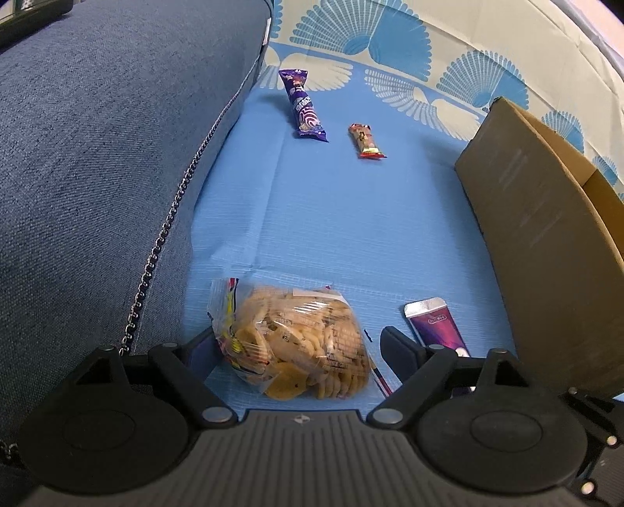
how far away is the spot at pixel (x=518, y=155) from the camera in this shot
Use centimeters. Answer in JSON.
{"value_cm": 22.9}
Which sits further from the lens, the spot at pixel (x=250, y=451) or the purple wrapped bar at pixel (x=302, y=105)? Answer in JSON.
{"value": "purple wrapped bar at pixel (x=302, y=105)"}
Of the spot at pixel (x=131, y=83) and the small red-and-gold bar at pixel (x=366, y=141), which is a longer way from the camera? Answer in JSON.
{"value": "small red-and-gold bar at pixel (x=366, y=141)"}
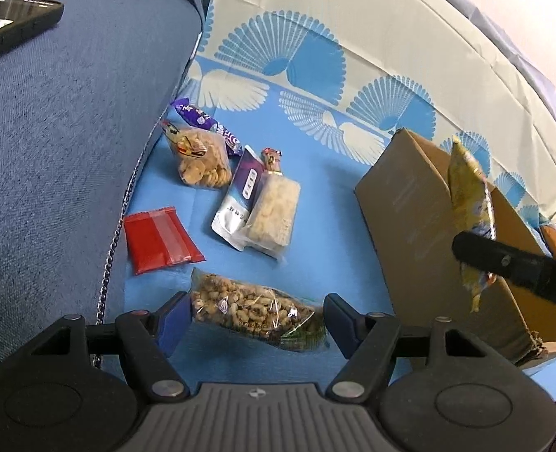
how far away is the red packet at pixel (x=159, y=238) from the camera in this shot
Use centimeters. Answer in JSON.
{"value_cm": 24.2}
Which sits further from the lens, the blue sofa cover at pixel (x=321, y=197) or the spot at pixel (x=92, y=105)? Answer in JSON.
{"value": "blue sofa cover at pixel (x=321, y=197)"}
Of the purple wrapper at pixel (x=202, y=118) and the pale cracker pack at pixel (x=272, y=213), which is a longer way from the camera? Answer in JSON.
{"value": "purple wrapper"}
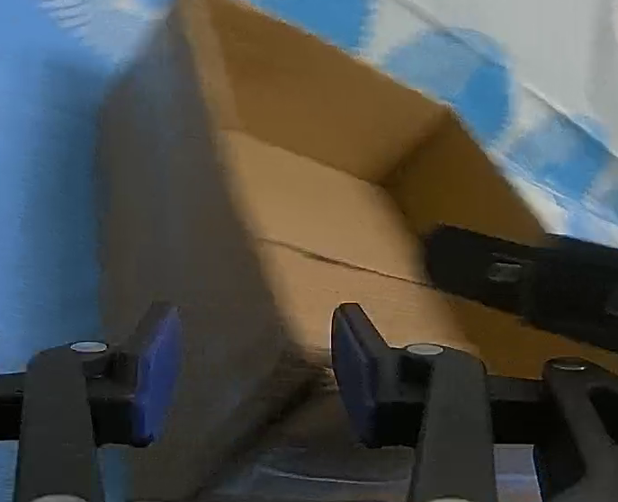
how far away is the spot at pixel (x=94, y=364) from the camera in this shot
Use centimeters. Answer in JSON.
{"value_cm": 10.1}
Which sits further from the lens, the spot at pixel (x=595, y=137) or the spot at pixel (x=496, y=19)? Answer in JSON.
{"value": "spot at pixel (x=595, y=137)"}
Of the spot at pixel (x=24, y=136) and the spot at pixel (x=106, y=25), which is a longer way from the camera? Answer in JSON.
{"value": "spot at pixel (x=106, y=25)"}
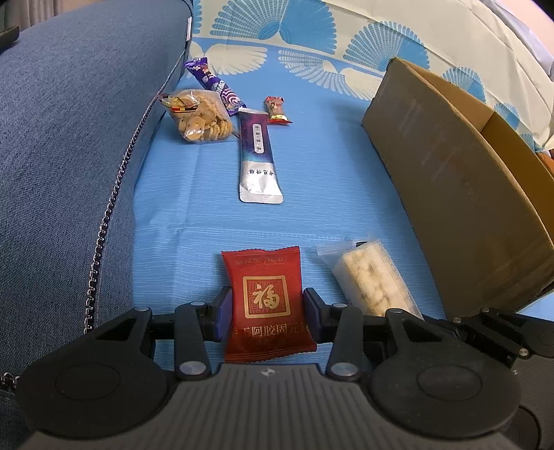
how far away is the blue sofa seat at pixel (x=194, y=215) from the camera in this shot
Use centimeters. Answer in JSON.
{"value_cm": 21.5}
Which sits further from the lens, the spot at pixel (x=430, y=165) or the red packet at pixel (x=268, y=305)? Answer in JSON.
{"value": "spot at pixel (x=430, y=165)"}
Of the spot at pixel (x=262, y=352) and the spot at pixel (x=133, y=347), which is a longer way from the camera? Answer in JSON.
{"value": "spot at pixel (x=262, y=352)"}
